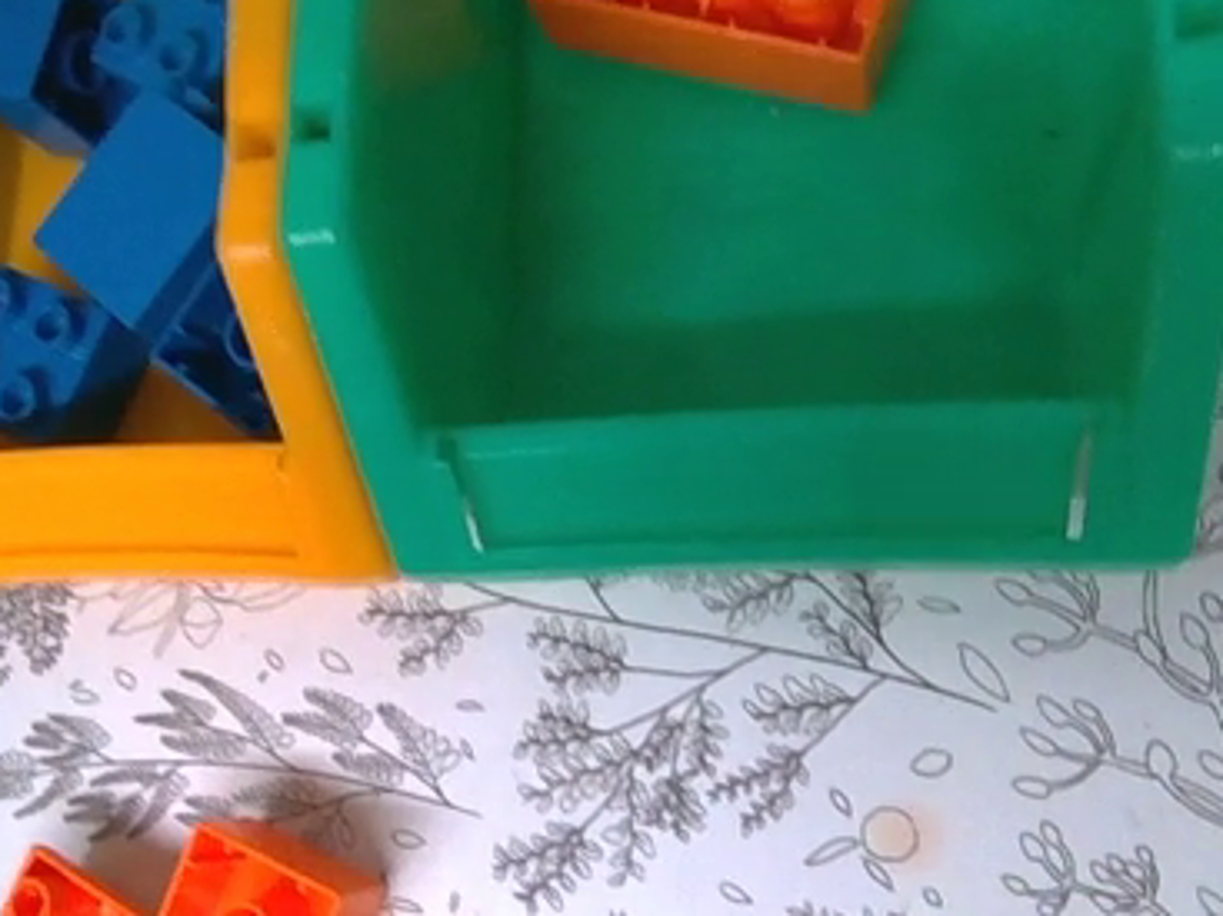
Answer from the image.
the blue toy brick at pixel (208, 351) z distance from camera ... 9.8 inches.
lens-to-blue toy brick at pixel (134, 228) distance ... 9.5 inches.
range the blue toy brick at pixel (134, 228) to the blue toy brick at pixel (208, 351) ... 1.0 inches.
